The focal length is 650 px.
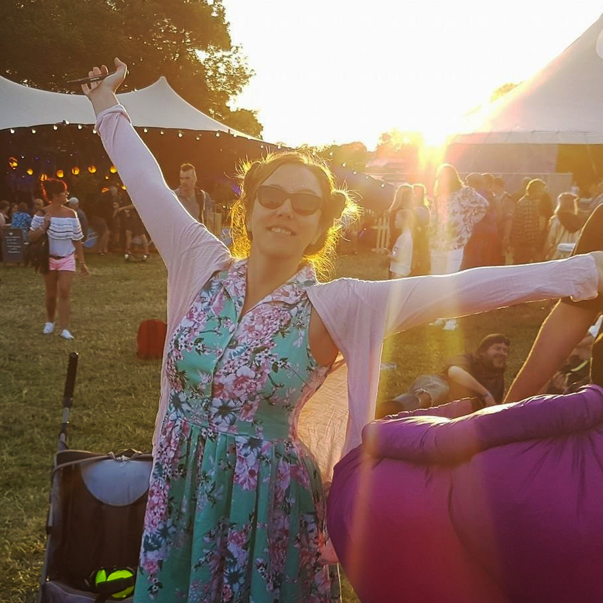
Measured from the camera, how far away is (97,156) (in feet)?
75.6

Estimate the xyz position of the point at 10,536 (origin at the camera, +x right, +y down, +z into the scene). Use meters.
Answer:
(-1.66, 1.34, 3.73)

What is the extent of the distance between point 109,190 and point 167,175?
6547 mm

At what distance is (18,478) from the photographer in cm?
441

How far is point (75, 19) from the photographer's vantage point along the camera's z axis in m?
30.3

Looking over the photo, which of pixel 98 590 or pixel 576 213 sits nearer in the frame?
pixel 98 590

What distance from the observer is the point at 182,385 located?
81.6 inches

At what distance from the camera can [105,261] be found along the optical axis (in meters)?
15.9

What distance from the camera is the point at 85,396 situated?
6133 mm

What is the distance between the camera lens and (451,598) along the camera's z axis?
4.12 feet

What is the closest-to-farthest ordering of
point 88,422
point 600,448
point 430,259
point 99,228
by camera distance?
point 600,448, point 88,422, point 430,259, point 99,228

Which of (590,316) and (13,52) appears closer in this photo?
(590,316)

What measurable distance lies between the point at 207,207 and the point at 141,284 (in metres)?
2.70

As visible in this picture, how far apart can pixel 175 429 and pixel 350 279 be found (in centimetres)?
73

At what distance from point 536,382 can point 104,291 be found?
10.5m

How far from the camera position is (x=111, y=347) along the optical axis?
7.98 meters

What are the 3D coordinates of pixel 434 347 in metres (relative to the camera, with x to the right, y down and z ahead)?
(1.74, 0.60, 8.55)

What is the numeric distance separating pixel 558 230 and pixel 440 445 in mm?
10464

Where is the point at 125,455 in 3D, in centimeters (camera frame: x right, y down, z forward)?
(-80, 70, 297)

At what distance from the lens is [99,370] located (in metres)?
7.01

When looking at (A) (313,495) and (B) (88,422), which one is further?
(B) (88,422)

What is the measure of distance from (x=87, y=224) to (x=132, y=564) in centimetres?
1527

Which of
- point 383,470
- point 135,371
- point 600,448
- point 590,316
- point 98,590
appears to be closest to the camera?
point 600,448
